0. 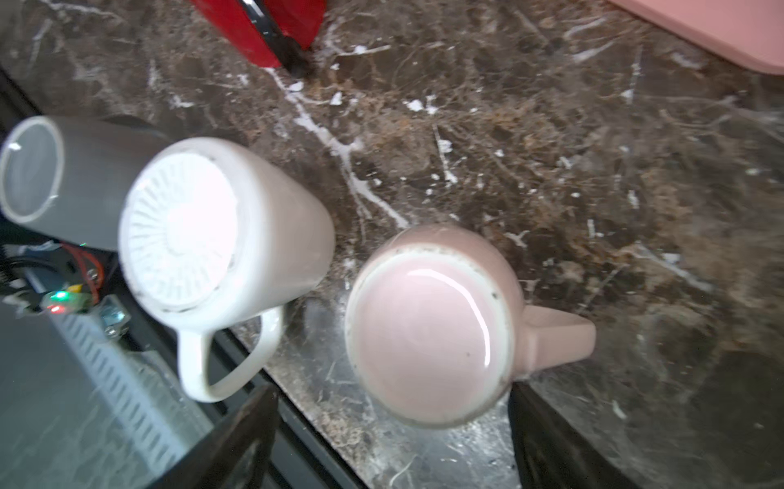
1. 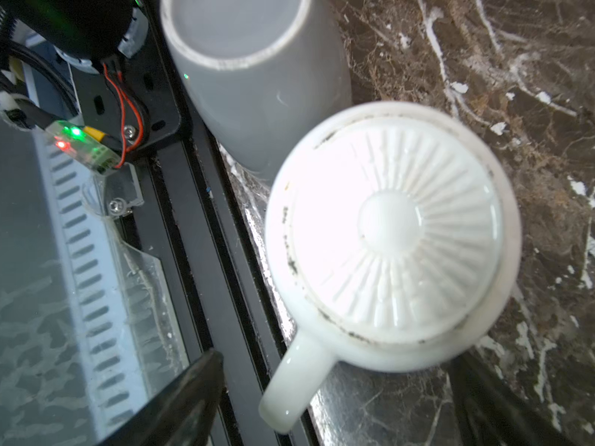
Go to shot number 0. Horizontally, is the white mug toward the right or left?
left
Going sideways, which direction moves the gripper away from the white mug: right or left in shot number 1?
left
